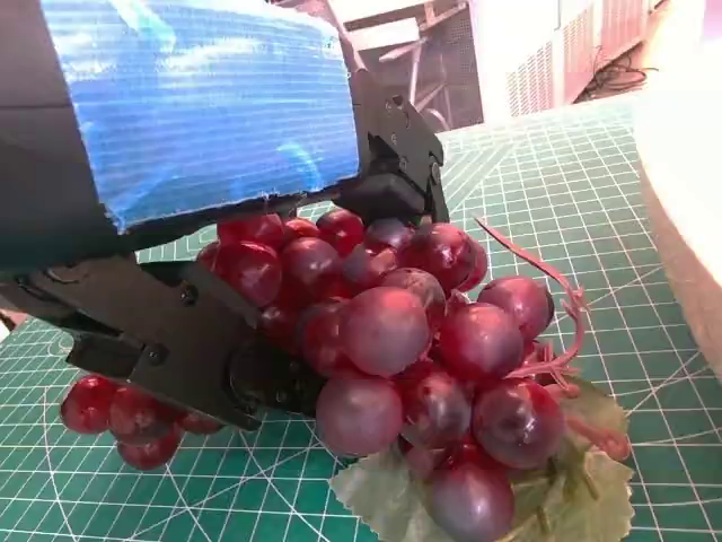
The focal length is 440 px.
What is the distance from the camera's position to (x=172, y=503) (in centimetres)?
12.7

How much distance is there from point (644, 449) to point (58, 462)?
0.182 m

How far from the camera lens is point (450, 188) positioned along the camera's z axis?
0.799 feet

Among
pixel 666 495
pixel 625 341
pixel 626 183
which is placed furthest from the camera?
pixel 626 183

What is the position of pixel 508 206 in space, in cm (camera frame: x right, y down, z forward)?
(7.1, -3.2, 21.1)

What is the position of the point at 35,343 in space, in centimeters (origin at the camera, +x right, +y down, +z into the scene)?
(-17.1, 3.7, 23.1)

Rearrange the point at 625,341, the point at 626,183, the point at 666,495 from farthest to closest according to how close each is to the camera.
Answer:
the point at 626,183
the point at 625,341
the point at 666,495

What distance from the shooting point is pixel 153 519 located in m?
0.124

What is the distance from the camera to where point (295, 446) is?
131mm

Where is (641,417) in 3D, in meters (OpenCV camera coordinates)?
(0.070, 0.036, 0.109)

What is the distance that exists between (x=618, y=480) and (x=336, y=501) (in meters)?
0.065

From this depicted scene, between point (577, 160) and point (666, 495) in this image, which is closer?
point (666, 495)

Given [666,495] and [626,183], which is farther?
[626,183]

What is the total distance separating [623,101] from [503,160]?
9.8cm

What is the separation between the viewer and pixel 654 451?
10.1 centimetres

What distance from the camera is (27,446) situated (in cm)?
16.5

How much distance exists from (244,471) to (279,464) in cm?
1.1

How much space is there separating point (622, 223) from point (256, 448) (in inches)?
6.32

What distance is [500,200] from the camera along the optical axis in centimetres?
21.8

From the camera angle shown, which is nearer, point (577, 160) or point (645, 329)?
point (645, 329)

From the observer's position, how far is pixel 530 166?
0.783 ft

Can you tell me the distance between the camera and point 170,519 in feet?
0.401

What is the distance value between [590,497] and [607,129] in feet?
0.739
